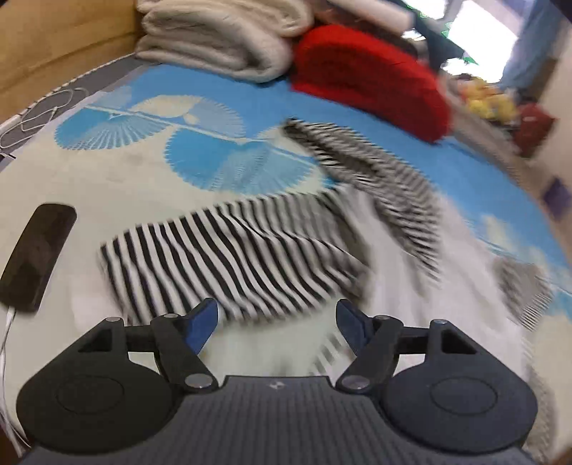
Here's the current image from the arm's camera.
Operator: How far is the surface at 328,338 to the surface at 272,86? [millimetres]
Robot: Approximately 722 mm
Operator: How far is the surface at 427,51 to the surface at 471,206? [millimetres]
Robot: Approximately 621 mm
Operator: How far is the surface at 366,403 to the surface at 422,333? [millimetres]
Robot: Approximately 50 mm
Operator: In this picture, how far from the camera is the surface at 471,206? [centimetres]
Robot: Approximately 57.6 cm
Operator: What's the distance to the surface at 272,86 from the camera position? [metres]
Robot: Approximately 0.711 m
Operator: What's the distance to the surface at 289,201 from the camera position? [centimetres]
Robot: Approximately 37.6 cm
